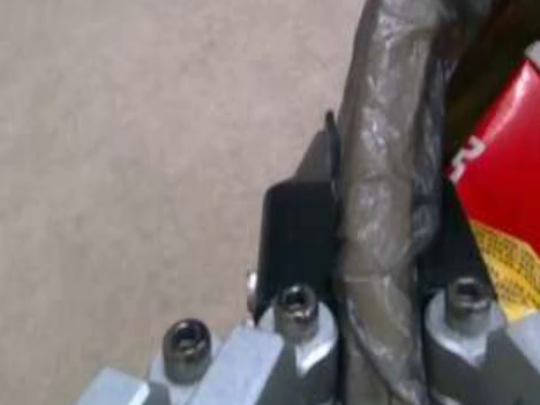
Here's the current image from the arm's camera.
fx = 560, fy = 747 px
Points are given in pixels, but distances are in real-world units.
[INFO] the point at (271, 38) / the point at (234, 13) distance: 3.2 inches
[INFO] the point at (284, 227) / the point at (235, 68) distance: 28.5 inches
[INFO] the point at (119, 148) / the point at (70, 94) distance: 5.1 inches
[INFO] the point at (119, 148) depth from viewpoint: 30.2 inches
